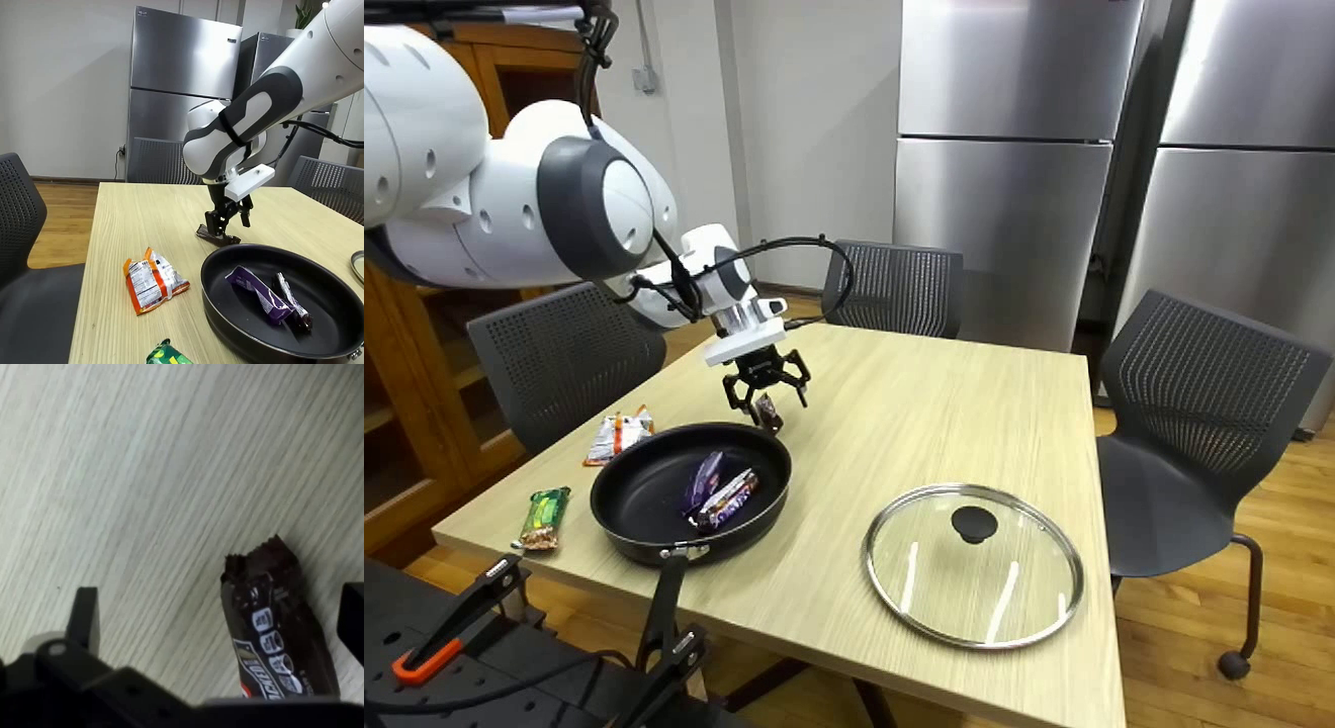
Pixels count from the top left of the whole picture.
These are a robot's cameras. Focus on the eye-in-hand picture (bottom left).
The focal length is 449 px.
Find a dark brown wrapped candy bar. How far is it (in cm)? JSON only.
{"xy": [277, 636], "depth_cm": 16.6}
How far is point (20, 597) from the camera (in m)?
0.22
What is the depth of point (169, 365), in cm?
18.8
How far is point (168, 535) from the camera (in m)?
0.20
